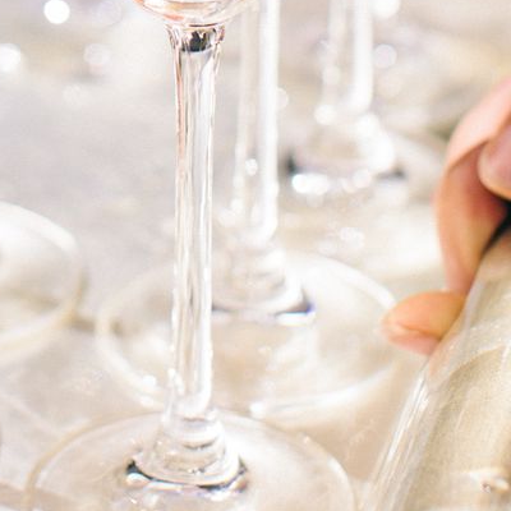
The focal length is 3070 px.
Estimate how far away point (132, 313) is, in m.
0.64
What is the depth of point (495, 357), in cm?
55.8
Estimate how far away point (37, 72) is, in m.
0.75
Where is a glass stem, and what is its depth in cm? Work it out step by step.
Position in the image: (193, 297)
Edge pixels: (188, 483), (197, 30)
Size in the image = √((197 − 188)² + (483 − 30)²) = 453 px
Real size ≈ 8.6 cm
Distance = focal length × real size / size in the image = 3070 × 8.6 / 453 = 58.3 cm
